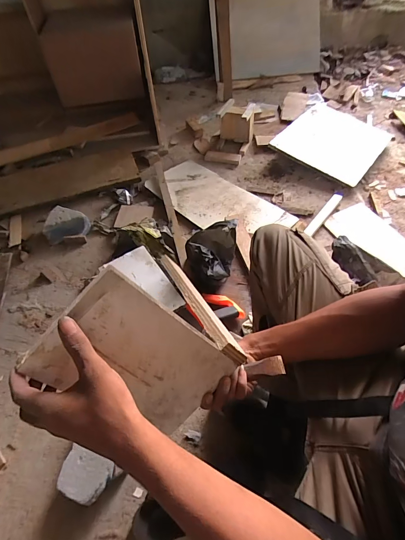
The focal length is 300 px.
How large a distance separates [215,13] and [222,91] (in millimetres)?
320

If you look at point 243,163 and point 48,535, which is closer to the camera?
point 48,535

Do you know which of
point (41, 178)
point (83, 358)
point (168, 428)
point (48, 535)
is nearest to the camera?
point (83, 358)

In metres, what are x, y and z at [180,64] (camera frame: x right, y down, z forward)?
(-0.126, -1.162, 1.723)

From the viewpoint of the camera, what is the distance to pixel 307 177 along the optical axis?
1.191 meters

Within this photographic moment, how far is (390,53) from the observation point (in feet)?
6.219

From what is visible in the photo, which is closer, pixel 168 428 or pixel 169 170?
pixel 168 428

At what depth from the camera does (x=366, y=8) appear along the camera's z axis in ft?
6.074

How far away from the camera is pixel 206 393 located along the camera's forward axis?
450 mm

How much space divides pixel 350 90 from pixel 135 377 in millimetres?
1964

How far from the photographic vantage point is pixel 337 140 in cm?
134.1

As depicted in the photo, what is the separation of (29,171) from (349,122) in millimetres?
1437

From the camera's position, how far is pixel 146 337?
0.369 meters

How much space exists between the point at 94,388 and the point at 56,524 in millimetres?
546

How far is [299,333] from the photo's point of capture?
0.468 metres

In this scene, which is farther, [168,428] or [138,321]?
[168,428]

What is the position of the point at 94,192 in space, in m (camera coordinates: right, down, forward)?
(-0.422, -0.304, 1.188)

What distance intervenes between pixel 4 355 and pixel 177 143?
3.537 feet

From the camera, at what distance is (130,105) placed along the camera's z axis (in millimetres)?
1505

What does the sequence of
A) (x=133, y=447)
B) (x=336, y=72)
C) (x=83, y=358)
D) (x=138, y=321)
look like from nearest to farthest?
(x=133, y=447) → (x=83, y=358) → (x=138, y=321) → (x=336, y=72)

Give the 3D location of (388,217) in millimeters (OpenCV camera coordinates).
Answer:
(676, -190, 1108)

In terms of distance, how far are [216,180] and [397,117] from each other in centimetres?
103.3

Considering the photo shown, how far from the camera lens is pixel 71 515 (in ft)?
1.999
